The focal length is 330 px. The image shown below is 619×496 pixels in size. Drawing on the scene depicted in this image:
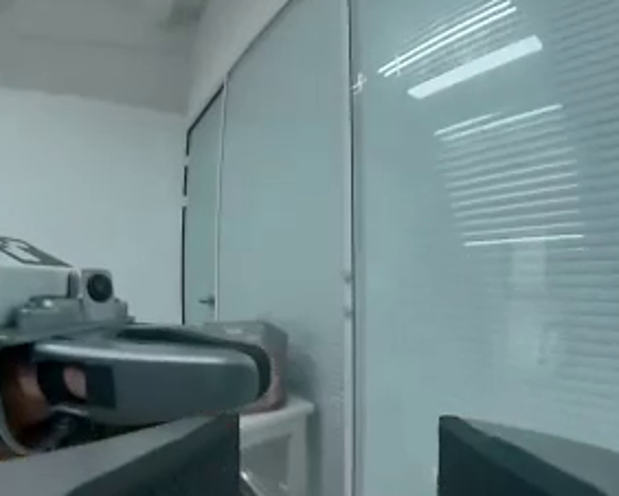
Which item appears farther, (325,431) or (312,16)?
(312,16)

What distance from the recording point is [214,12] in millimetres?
2265

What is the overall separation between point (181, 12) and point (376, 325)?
3.21m

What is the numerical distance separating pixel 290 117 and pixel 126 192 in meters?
1.72

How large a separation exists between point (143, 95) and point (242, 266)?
6.322ft

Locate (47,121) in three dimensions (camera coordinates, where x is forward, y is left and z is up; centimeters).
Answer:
(202.8, 194.3, 92.5)

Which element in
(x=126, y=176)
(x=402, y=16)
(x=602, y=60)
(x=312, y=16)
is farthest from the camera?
(x=126, y=176)

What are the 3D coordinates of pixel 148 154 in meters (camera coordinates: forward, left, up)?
(2.434, 1.272, 0.730)

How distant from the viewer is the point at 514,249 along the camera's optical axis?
0.55 metres

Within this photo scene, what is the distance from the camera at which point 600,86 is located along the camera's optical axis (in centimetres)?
40.5

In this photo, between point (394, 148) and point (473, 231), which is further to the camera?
point (394, 148)

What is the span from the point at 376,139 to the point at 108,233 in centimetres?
216.9

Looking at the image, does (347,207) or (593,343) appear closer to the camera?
(593,343)

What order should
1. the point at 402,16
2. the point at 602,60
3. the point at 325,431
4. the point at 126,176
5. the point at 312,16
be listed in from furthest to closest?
the point at 126,176
the point at 312,16
the point at 325,431
the point at 402,16
the point at 602,60

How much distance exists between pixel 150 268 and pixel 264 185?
1503 mm

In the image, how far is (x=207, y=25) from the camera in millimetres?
2366

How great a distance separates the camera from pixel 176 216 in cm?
252.3

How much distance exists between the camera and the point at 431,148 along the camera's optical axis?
0.71 metres

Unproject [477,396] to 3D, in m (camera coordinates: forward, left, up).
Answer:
(0.596, -0.344, -0.308)

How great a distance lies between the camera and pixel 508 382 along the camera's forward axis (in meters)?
0.55

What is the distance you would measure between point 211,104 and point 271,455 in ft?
6.83

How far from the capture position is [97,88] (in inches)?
87.94

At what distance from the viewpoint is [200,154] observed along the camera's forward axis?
7.236ft
